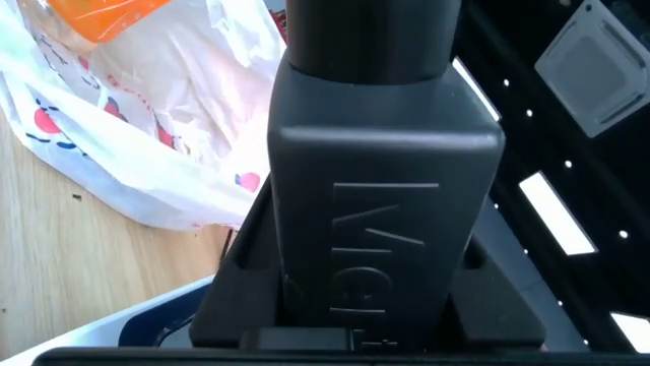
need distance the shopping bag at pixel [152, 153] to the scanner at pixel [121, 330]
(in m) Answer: 0.118 m
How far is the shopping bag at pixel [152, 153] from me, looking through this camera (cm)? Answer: 19.7 cm
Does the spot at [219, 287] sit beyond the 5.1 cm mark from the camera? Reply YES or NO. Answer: YES
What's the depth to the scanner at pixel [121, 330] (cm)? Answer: 10.6 cm
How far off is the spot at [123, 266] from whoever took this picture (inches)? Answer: 8.2 in
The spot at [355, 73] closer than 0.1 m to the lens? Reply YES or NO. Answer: YES
